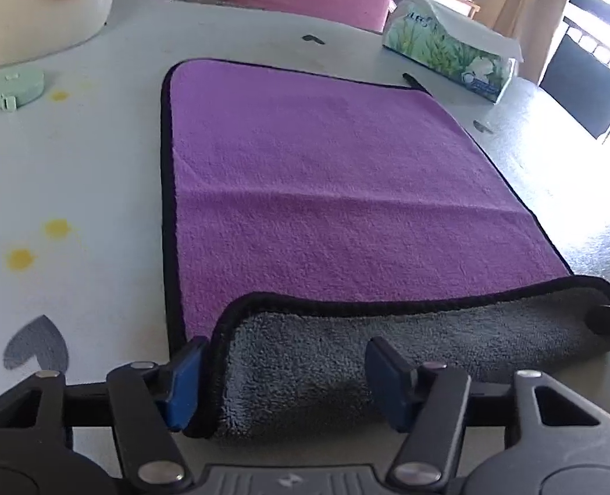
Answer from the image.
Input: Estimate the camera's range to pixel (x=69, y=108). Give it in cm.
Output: about 25.8 centimeters
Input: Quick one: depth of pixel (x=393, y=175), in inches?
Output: about 12.0 inches
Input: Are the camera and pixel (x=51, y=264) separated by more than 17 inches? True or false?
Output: false
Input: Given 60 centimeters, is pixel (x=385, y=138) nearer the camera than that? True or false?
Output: true
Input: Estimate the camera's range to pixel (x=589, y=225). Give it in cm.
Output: about 38.0 centimeters
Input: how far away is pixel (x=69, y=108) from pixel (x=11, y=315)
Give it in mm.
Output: about 169 millimeters
